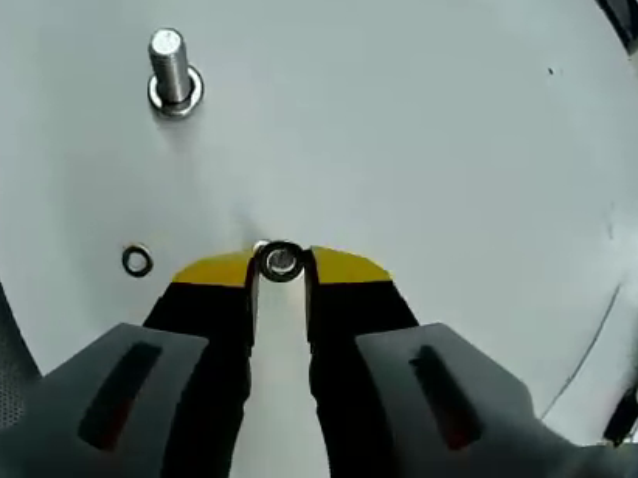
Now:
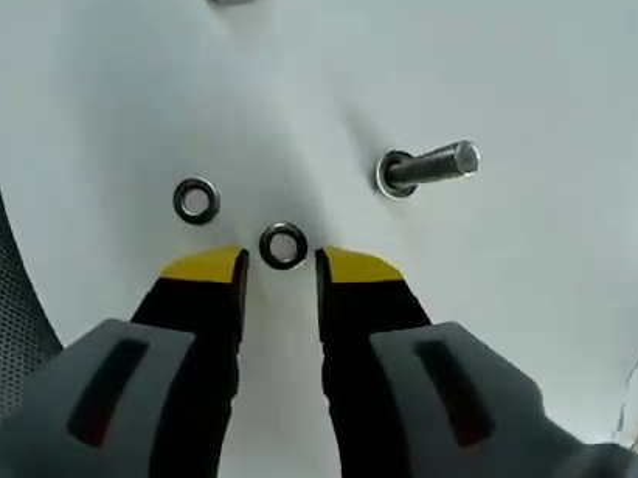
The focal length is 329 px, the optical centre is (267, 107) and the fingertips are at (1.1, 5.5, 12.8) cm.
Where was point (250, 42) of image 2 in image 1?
[184, 155]
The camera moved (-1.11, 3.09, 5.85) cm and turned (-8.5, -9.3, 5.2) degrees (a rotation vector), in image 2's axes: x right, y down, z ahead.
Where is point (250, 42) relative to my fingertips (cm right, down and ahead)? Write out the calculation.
In image 1: (184, 155)
Lens distortion: small
Corrected for the turn = (184, 155) rotated by (8.5, 9.3, -5.2) degrees = (242, 110)
Parallax in y = 110 - 42 = 68 px
Pixels from centre = 110 - 107 = 3 px
Depth = (focal length * move down - pixels from centre * move ahead) / parallax = (329 * 3.09 - 3 * 5.85) / 68 = (1016.61 - 17.55) / 68 = 999.06 / 68 = 14.7 cm
Right of the camera = (x - centre x) * depth / focal length = (250 - 267) * 14.7 / 329 = -0.8 cm
Down from the camera = (y - centre y) * depth / focal length = (42 - 107) * 14.7 / 329 = -2.9 cm
From the fingertips = (right, down, depth) - fingertips = (-0.8, -2.9, 14.7) - (1.1, 5.5, 12.8) = (-1.9, -8.4, 1.9) cm
Is that point where the fingertips would close? no
